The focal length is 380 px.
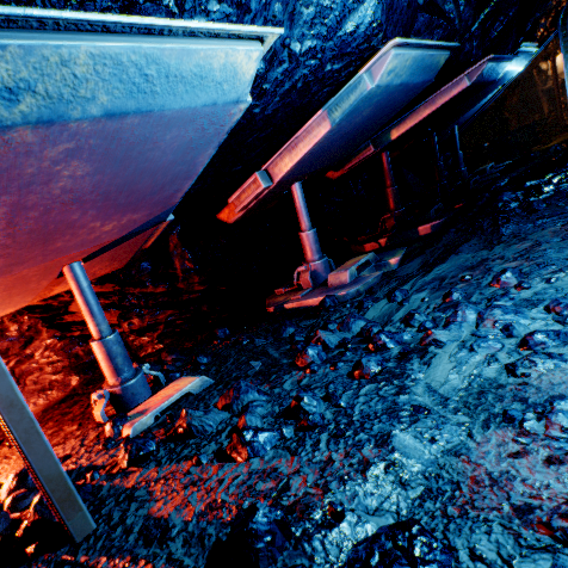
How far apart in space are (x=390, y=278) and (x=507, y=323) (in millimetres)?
2350

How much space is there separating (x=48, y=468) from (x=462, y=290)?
3445 mm

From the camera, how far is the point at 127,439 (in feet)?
8.73

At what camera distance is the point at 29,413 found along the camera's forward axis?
5.65 feet

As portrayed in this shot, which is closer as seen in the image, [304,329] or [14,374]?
[304,329]

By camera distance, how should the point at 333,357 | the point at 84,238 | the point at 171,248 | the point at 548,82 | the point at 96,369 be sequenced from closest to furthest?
the point at 84,238 < the point at 333,357 < the point at 96,369 < the point at 171,248 < the point at 548,82

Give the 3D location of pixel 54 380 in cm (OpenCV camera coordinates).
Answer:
(-315, 133, 494)

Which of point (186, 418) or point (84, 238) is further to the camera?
point (84, 238)

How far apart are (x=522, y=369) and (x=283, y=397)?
1420 millimetres

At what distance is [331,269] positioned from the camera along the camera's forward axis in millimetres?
6154

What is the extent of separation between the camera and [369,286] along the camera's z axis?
4.90 meters

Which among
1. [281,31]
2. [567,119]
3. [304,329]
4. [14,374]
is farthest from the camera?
[567,119]

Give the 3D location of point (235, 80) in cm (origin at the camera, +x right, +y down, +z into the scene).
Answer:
(-29, -116, 224)

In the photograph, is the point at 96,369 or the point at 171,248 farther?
the point at 171,248

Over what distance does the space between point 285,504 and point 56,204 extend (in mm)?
2011

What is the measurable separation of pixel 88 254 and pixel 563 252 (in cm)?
421

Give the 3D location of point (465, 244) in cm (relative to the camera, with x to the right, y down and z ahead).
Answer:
(235, -50, 523)

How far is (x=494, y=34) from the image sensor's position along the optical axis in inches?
288

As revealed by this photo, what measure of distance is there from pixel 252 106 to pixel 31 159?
2.05 m

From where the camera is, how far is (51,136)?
1.63 metres

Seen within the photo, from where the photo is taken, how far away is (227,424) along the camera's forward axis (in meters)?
2.50

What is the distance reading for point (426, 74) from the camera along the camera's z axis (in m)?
4.51

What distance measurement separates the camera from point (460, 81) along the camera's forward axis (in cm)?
583
